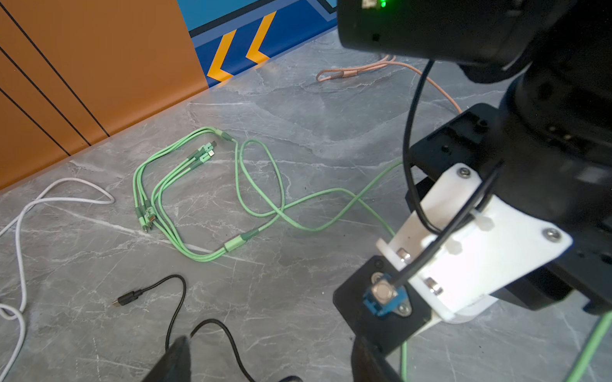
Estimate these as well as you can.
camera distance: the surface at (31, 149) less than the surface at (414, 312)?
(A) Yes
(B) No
(B)
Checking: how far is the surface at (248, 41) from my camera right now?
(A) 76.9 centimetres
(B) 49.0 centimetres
(B)
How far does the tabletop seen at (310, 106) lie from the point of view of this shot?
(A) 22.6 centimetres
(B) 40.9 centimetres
(B)
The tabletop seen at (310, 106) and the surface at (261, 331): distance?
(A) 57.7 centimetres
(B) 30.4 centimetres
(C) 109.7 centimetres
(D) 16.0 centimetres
(B)
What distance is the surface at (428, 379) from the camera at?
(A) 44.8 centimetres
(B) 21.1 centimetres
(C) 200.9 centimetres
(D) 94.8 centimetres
(B)
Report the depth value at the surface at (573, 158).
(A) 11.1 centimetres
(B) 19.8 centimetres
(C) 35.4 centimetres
(A)
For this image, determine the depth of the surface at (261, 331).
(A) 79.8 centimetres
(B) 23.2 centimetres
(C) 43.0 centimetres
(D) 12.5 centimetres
(B)
